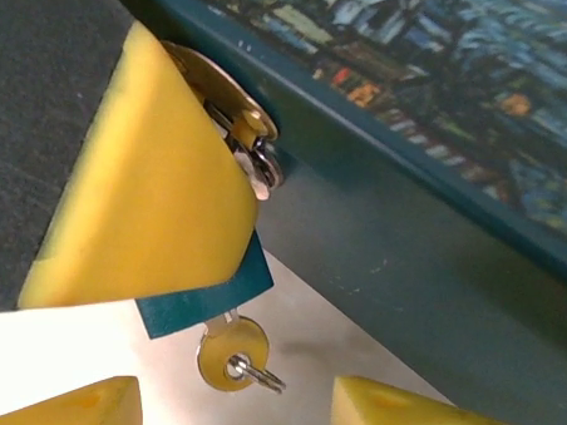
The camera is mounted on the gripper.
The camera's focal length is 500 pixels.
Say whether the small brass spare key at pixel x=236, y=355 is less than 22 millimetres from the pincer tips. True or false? True
